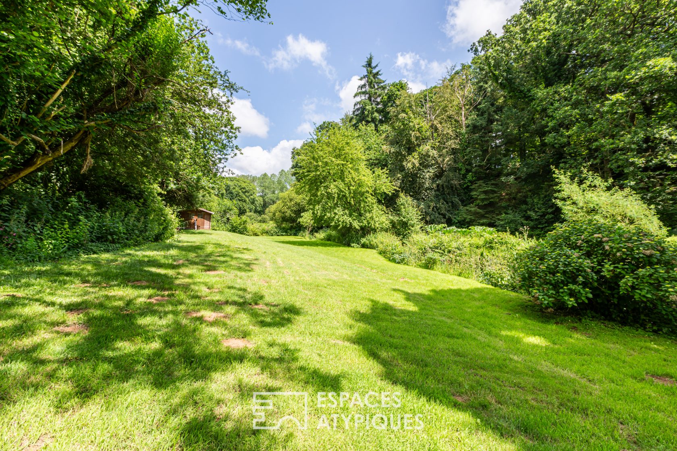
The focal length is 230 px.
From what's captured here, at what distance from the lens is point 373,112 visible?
3447 cm

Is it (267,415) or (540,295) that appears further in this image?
(540,295)

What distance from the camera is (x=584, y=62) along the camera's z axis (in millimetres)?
14820

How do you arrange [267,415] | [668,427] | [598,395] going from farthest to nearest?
[598,395]
[668,427]
[267,415]

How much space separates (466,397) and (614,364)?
2.91 meters

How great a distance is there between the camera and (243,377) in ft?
7.20

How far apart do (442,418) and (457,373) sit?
93cm

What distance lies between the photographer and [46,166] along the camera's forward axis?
6406 millimetres

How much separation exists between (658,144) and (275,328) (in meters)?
19.5

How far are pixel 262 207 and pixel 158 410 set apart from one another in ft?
201

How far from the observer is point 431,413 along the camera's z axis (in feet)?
6.83

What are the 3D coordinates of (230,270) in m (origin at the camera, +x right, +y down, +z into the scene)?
(-2.88, 1.19, 6.20)

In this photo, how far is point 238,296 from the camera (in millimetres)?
4434

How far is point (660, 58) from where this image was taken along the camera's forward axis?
10.6 m

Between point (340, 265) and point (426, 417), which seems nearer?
point (426, 417)

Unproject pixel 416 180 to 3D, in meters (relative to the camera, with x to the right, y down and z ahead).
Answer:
(7.78, -4.50, 23.39)

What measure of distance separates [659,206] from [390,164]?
696 inches

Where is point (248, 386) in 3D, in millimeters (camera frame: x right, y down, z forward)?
(-807, 1450, 2102)

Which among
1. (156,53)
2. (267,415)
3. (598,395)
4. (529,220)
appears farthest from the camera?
(529,220)

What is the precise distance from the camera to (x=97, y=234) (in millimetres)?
7078

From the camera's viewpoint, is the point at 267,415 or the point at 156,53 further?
the point at 156,53

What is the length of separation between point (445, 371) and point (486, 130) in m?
25.0

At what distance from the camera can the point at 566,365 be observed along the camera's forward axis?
334 cm
